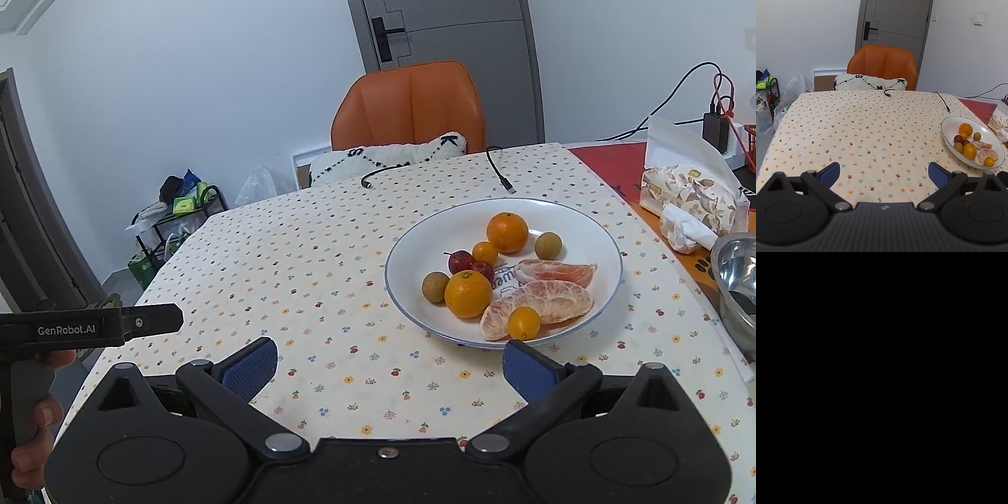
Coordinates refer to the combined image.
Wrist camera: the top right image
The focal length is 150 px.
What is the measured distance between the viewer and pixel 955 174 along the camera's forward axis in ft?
0.30

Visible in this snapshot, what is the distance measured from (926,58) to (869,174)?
1792mm

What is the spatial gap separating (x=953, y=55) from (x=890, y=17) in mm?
847

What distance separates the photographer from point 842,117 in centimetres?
39.1

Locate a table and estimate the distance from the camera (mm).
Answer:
(855, 135), 336 mm

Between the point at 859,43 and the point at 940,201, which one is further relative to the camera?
the point at 859,43

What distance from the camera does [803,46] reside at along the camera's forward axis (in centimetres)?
128.5

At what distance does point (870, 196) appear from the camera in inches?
8.50

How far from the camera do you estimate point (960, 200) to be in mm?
57

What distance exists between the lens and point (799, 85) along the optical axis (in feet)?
4.31

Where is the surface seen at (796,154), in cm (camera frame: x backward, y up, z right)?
(-26.1, -5.8, -18.0)

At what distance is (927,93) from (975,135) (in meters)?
0.33

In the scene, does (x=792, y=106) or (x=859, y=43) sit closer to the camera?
(x=792, y=106)

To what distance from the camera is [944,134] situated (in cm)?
33.3

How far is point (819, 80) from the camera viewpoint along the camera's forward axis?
1498mm

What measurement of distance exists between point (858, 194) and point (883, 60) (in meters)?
0.92

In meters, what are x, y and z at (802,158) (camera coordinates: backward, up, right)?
(-0.255, -0.065, -0.162)

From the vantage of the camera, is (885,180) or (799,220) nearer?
(799,220)
